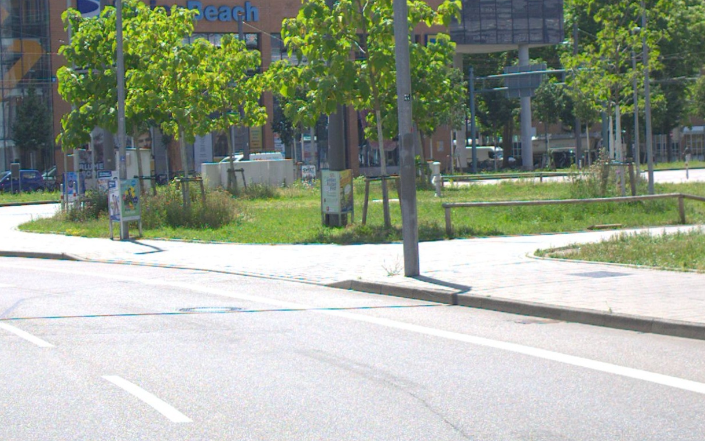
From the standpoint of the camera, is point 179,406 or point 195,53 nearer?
point 179,406

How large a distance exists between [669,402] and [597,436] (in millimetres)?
1765

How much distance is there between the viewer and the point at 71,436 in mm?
11851

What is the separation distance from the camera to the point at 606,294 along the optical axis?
72.9ft

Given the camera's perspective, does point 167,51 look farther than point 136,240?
Yes

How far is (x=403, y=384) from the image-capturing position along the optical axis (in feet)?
48.3

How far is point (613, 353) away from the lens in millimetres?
16914

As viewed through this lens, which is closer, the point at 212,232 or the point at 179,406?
the point at 179,406

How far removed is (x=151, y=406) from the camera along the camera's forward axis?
13314 millimetres

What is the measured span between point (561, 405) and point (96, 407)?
3090mm

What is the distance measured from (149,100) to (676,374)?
32.8m

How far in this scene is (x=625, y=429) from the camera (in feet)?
38.8

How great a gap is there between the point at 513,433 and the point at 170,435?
2.04m

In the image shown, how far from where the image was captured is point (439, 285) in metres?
24.7

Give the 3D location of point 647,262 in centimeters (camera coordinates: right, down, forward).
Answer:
(374, 53, 2540)

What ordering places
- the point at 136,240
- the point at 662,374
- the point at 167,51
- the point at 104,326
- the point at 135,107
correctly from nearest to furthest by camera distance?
the point at 662,374 → the point at 104,326 → the point at 136,240 → the point at 167,51 → the point at 135,107

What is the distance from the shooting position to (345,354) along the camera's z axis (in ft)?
56.4

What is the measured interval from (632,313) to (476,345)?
8.19 feet

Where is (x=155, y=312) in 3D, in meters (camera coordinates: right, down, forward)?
(-2.23, 1.04, 22.42)

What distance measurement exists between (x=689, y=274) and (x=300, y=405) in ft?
36.9

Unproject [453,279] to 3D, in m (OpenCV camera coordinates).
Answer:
(1.29, 0.75, 25.48)

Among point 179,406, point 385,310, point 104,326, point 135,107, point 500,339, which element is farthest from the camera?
point 135,107

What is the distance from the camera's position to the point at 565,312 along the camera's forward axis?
20.3 metres
